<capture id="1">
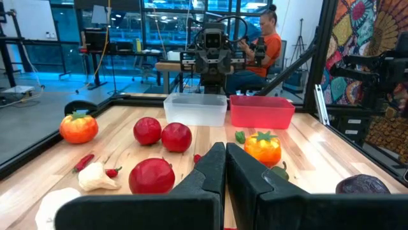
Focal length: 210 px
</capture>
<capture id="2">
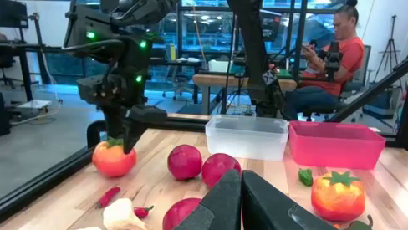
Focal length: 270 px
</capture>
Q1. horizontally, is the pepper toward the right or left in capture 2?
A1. left

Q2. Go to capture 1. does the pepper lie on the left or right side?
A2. left

